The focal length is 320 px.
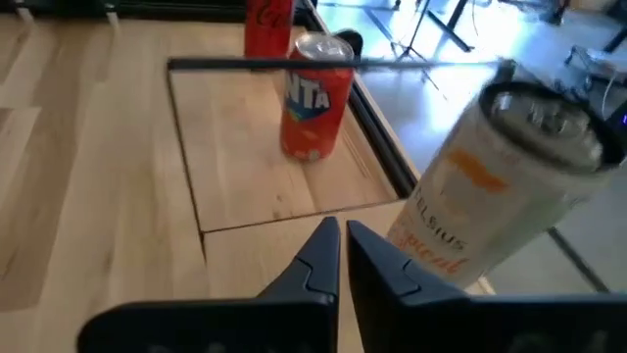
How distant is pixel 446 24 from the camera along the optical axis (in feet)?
10.071

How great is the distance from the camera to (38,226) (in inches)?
10.32

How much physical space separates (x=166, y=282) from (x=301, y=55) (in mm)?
221

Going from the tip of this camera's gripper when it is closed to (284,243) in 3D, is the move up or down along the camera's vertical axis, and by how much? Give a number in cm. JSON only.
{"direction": "down", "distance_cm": 3.2}

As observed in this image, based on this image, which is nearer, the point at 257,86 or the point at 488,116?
the point at 488,116

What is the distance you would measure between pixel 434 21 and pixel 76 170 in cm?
344.9

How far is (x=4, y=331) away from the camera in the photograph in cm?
21.3

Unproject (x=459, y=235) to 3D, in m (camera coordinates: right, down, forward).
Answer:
(0.064, 0.027, 0.145)

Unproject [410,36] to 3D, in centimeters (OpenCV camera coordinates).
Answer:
(79.7, -122.5, 275.9)

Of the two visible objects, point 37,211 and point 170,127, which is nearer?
point 37,211

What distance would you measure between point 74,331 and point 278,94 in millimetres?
336

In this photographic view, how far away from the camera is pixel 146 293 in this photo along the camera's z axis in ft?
0.800

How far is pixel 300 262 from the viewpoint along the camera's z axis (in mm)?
73

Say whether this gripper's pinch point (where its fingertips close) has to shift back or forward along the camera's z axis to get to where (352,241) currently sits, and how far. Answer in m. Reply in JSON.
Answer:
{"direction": "back", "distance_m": 0.021}

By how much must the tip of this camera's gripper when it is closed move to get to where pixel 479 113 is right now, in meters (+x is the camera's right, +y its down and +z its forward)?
(0.049, -0.043, 0.009)

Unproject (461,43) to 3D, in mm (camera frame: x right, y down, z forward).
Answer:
(1287, -1209, 2855)

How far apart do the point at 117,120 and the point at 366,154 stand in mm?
292

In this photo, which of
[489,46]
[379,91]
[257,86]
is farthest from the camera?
[489,46]

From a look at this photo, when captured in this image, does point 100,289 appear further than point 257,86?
No

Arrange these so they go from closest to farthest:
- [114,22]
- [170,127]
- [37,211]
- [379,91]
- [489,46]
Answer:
[37,211]
[170,127]
[114,22]
[379,91]
[489,46]

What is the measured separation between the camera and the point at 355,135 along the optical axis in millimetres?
413

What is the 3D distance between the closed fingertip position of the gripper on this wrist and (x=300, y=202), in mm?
220

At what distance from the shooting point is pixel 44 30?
44.2cm

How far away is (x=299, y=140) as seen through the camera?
339mm

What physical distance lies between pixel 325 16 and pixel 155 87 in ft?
9.037

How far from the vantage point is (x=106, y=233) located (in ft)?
0.881

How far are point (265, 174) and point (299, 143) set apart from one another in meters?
0.049
